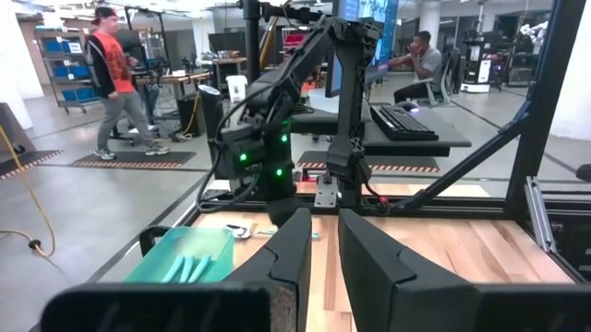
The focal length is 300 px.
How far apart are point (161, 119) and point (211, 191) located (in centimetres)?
430.0

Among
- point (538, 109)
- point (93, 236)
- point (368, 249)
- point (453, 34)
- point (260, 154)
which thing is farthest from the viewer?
point (453, 34)

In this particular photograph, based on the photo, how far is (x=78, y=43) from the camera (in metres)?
4.844

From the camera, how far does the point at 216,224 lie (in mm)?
685

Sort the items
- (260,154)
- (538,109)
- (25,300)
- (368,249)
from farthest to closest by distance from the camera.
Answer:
1. (25,300)
2. (538,109)
3. (260,154)
4. (368,249)

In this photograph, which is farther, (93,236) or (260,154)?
(93,236)

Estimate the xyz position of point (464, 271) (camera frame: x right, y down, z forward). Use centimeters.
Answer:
(28.8, 17.9, 51.5)

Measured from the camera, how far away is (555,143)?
3.407 meters

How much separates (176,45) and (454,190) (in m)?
5.359

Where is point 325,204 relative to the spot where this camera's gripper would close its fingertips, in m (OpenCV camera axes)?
(0.054, 0.065, 0.598)

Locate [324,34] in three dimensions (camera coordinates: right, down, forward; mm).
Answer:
(45, -230, 510)

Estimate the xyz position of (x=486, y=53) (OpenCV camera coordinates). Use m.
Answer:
(3.214, -1.966, 5.065)

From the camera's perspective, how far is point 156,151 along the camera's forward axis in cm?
378.9

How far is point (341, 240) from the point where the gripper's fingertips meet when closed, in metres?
0.013

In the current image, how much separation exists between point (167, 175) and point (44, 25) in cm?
377.8

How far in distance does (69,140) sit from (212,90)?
3.642 meters

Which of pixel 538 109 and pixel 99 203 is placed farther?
pixel 99 203

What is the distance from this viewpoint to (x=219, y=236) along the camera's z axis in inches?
21.87

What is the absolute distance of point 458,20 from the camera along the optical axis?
16.050 feet

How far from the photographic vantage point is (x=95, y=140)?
166.91 inches

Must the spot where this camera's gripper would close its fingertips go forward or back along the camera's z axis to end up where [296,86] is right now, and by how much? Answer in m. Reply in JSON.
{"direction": "forward", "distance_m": 0.355}

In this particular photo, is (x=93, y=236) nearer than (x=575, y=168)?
Yes

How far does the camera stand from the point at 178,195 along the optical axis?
106.26 inches

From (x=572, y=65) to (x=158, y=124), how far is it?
5407 millimetres

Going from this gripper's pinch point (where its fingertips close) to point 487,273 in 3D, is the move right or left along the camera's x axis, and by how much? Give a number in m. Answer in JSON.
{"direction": "right", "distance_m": 0.314}

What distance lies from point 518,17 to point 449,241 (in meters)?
5.871

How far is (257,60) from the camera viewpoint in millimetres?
1053
